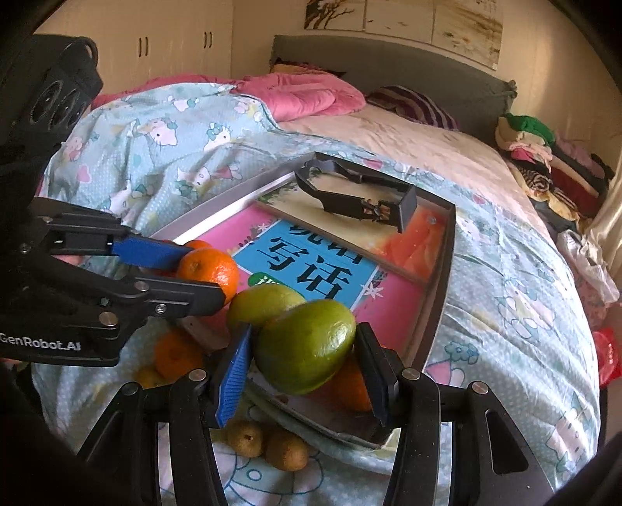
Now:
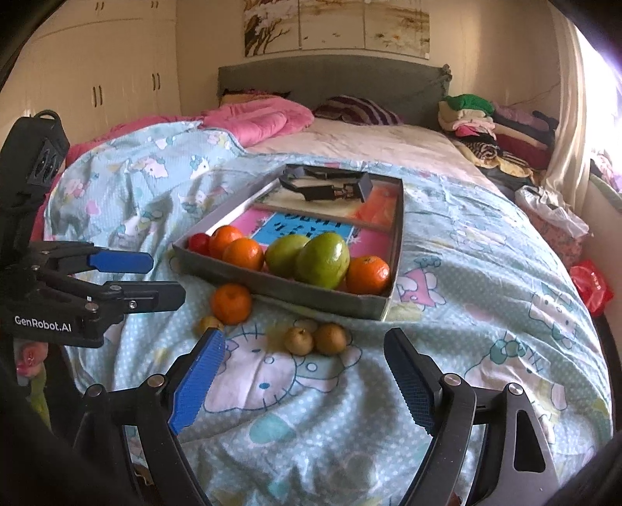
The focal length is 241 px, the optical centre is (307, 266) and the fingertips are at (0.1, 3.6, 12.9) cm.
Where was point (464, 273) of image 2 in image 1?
[500, 381]
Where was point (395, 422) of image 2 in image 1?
out of view
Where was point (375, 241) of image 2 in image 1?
[401, 297]
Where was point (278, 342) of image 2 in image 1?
[221, 431]
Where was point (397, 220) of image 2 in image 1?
[439, 268]
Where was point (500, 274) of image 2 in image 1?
[539, 384]
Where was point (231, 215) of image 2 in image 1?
[222, 213]
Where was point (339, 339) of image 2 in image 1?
[296, 463]
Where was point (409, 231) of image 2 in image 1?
[450, 289]
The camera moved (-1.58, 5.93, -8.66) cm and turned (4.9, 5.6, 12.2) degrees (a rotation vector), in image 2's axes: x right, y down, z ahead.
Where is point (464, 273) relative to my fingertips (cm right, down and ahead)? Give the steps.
Match in image 1: (500, 381)
Lens distortion: too large to triangulate
Depth: about 22.0 cm
Right of the camera: about 17.0 cm
Down from the camera: about 0.8 cm
From the fingertips = (right, down, depth) - fingertips = (17.0, 0.8, 22.0) - (0.1, 3.6, 12.9) = (16.9, -2.8, 9.1) cm
Between the fingers? no
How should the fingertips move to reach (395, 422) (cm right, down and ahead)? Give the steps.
Match in image 1: out of view, so can't triangulate
Depth: about 12.4 cm
Right of the camera: about 5.7 cm
Down from the camera: about 10.1 cm
From the fingertips = (right, down, depth) - fingertips = (5.7, 10.1, 12.4) - (0.1, 3.6, 12.9) = (5.6, 6.5, -0.5) cm
Between the fingers? no
